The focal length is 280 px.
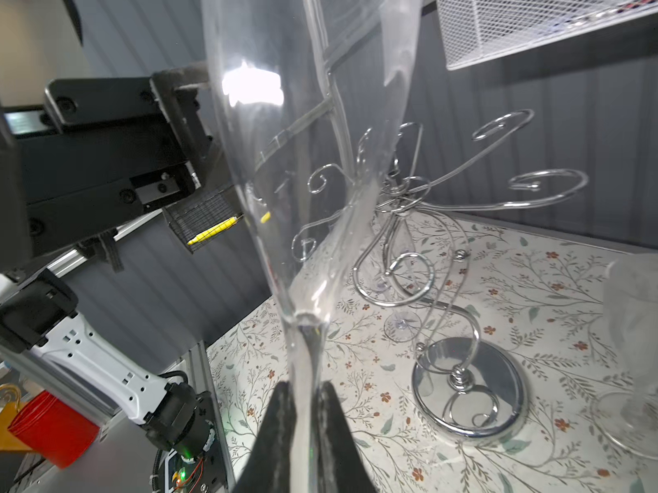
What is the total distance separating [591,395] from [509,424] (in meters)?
0.11

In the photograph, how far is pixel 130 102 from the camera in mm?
140

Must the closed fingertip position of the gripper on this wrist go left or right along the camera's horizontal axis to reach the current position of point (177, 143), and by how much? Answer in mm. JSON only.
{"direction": "left", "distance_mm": 86}

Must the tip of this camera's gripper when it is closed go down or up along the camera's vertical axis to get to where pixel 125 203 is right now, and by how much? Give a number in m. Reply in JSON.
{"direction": "up", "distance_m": 0.069}

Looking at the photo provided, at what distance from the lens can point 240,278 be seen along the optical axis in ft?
2.69

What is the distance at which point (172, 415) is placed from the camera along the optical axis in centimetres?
45.2

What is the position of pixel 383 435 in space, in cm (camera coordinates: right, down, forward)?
(7.9, 26.4, 42.6)

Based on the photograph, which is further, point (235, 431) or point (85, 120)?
point (235, 431)

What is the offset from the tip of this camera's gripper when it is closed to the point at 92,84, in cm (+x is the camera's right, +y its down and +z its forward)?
(-10.9, -12.4, 3.1)

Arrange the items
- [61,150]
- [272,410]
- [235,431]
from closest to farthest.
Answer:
[272,410], [61,150], [235,431]

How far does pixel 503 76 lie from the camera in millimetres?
517

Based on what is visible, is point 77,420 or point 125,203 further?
point 77,420

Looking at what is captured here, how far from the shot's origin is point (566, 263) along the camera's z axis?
52.4 centimetres

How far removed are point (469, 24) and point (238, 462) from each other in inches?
28.73

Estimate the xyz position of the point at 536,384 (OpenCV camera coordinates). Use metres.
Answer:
(0.277, 0.175, 0.403)

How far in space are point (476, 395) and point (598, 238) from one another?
39.7cm

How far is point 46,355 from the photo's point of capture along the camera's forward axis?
364 mm

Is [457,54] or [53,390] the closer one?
[457,54]

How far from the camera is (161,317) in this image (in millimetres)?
728

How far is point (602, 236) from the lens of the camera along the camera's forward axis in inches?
21.84

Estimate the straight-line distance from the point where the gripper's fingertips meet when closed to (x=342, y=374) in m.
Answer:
0.47

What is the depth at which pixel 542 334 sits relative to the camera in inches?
17.67

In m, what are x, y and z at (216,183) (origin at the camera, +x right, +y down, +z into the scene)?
(-0.071, -0.037, 0.168)

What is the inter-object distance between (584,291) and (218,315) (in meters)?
0.82

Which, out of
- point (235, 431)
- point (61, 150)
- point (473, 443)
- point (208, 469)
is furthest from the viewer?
point (235, 431)

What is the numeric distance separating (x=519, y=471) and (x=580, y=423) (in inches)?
3.58

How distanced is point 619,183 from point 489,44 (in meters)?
0.32
